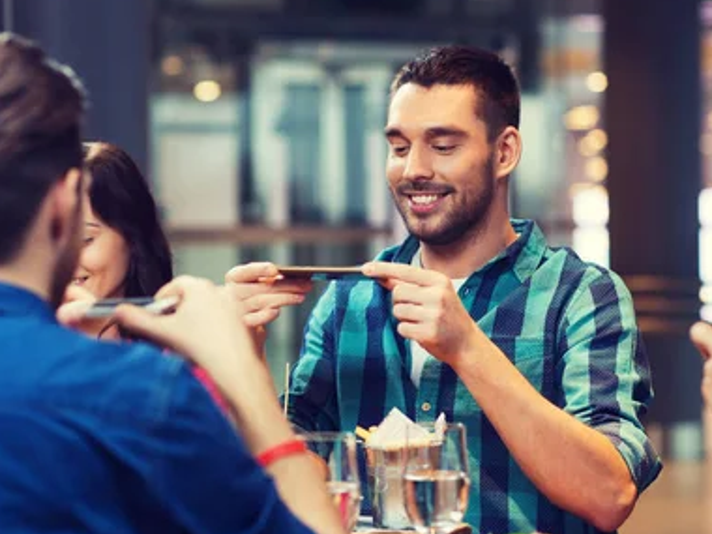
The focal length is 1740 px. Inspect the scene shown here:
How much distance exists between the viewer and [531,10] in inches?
505

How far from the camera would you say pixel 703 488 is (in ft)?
29.3

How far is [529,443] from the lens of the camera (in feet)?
9.24

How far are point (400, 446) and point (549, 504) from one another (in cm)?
54

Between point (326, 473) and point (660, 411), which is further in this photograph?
point (660, 411)

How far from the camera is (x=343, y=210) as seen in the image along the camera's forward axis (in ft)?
41.3

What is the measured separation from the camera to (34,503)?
5.29 feet

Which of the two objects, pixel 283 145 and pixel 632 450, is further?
pixel 283 145

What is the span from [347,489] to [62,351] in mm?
757

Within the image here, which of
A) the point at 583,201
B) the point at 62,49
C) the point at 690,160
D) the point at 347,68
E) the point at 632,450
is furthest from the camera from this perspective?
the point at 583,201

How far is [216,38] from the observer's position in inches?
479

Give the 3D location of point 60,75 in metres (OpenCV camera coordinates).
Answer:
(-0.30, -0.19, 1.77)

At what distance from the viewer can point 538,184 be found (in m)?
13.4

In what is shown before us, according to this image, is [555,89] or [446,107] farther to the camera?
[555,89]

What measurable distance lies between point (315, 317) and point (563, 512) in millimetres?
631

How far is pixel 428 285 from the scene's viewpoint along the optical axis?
110 inches

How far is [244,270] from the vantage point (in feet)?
9.65

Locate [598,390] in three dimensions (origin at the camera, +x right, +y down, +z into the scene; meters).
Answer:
(0.42, 0.21, 3.00)

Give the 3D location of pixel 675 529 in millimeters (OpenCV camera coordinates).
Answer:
(1400, 1150, 7582)

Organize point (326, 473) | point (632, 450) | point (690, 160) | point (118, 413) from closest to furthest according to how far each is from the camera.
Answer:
point (118, 413), point (326, 473), point (632, 450), point (690, 160)

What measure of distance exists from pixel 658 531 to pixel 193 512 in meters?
6.10

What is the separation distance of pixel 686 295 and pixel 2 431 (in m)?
8.85

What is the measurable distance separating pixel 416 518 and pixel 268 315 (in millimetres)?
653
